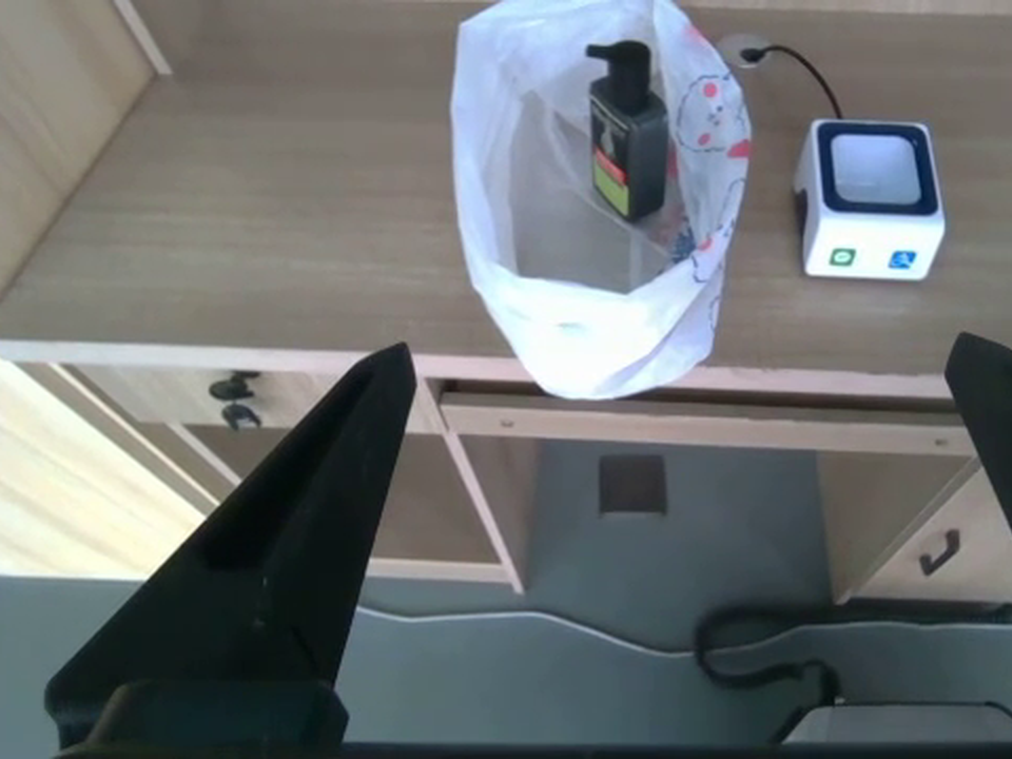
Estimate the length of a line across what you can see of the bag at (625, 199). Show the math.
Actual span ≈ 19.3 cm
Endpoints: (456, 199), (741, 199)
Apparent span = 741 − 456 = 285 px
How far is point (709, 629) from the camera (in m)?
1.111
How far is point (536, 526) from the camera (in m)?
1.208
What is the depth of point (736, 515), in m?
1.216
